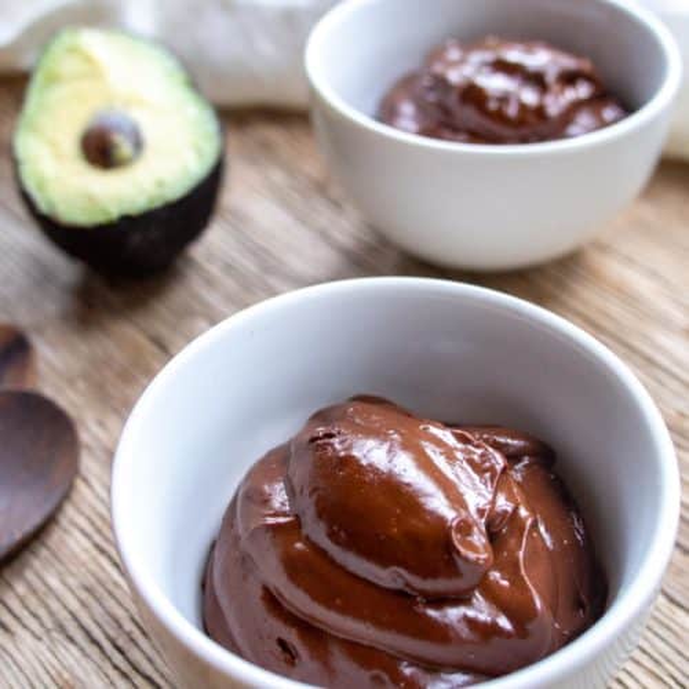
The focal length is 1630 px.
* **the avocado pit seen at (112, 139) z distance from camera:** 54 centimeters
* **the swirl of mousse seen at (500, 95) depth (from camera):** 53 centimeters
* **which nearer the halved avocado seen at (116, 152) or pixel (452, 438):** Pixel (452, 438)
